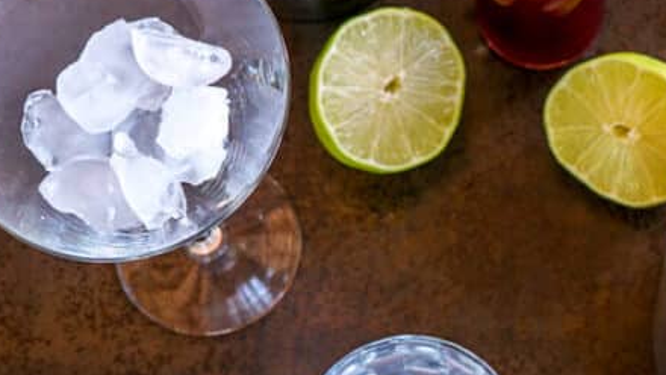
- Width of the lime half at 386,89 greater than 20 mm? (yes/no)
- Yes.
